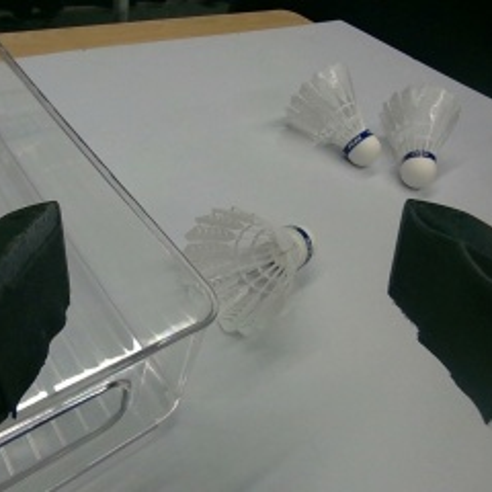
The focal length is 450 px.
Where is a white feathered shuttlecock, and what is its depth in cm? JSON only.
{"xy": [421, 109], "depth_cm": 35.9}
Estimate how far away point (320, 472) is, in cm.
18.9
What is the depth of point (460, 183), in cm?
38.1
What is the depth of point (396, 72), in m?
0.545
